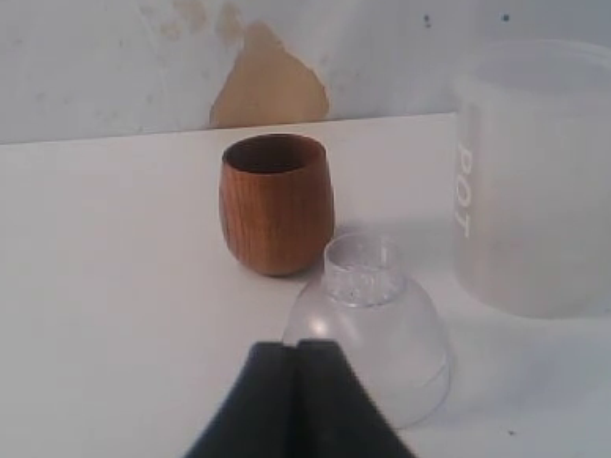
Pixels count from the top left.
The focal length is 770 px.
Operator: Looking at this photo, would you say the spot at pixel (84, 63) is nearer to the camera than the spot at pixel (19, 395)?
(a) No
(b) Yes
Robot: a
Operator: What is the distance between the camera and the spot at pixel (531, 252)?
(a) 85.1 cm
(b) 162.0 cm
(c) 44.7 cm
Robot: c
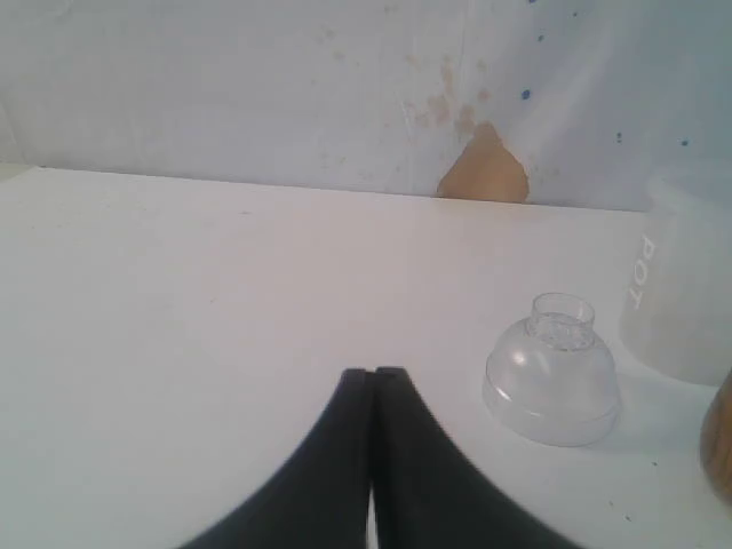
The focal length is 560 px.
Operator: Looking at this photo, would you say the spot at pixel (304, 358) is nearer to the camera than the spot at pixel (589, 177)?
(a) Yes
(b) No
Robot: a
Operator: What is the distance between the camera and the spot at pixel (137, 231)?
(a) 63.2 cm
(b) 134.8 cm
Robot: a
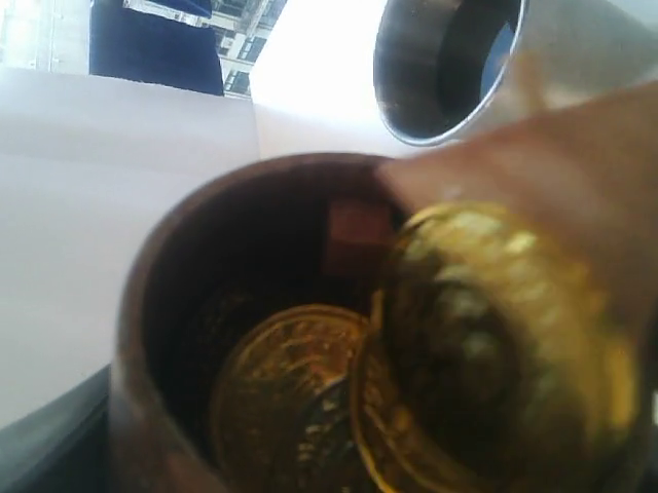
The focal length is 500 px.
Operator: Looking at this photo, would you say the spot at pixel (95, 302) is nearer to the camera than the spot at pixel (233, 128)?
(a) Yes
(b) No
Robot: a
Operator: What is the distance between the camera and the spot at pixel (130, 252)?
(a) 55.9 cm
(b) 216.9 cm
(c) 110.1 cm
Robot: a
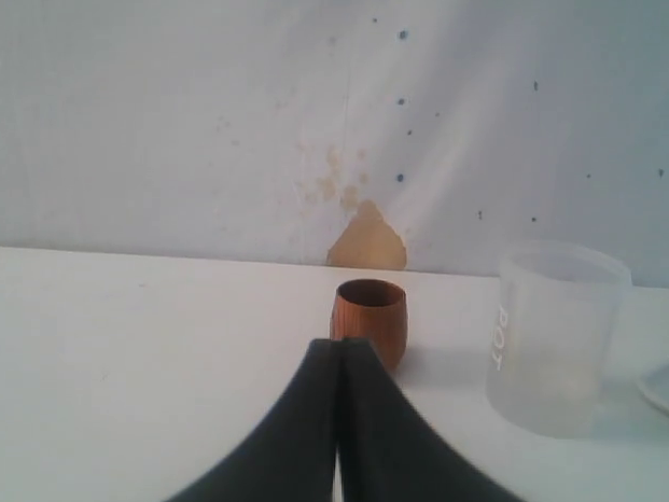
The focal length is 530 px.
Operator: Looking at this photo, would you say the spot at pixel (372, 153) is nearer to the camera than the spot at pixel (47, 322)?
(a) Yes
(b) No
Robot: b
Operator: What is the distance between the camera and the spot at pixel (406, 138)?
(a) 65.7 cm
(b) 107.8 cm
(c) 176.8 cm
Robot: a
